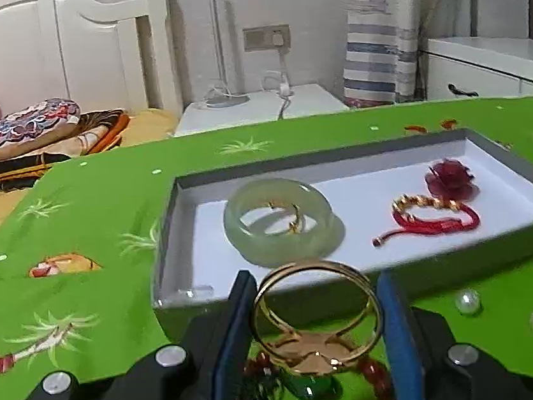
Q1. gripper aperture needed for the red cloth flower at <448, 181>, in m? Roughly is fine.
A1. 0.04 meters.

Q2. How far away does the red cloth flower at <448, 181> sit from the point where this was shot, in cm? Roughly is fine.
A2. 31 centimeters.

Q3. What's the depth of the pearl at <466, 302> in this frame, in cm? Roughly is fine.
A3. 21 centimeters.

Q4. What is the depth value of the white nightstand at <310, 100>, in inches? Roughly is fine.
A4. 51 inches.

